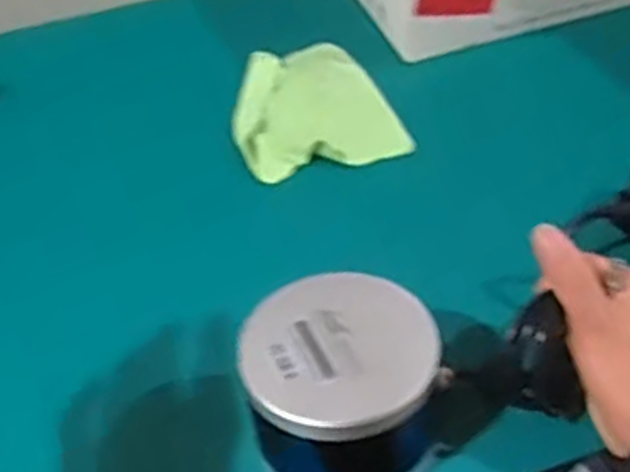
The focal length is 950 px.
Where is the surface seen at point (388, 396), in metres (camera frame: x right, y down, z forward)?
(0.035, 0.078, 0.450)

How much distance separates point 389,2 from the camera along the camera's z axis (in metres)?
0.81

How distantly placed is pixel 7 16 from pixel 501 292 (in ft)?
1.78

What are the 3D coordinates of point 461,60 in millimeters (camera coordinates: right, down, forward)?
(120, -143, 781)

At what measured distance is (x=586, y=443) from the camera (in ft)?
1.64

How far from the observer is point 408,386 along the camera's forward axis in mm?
453

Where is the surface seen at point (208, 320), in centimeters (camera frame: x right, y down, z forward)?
(-6.8, 5.4, 60.2)

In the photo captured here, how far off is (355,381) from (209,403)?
0.14 m

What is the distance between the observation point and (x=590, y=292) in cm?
46.9

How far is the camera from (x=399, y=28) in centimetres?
79.9

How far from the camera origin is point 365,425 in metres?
0.45

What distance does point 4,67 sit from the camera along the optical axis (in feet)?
2.74

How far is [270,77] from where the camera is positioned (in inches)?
31.03

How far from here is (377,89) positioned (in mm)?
770
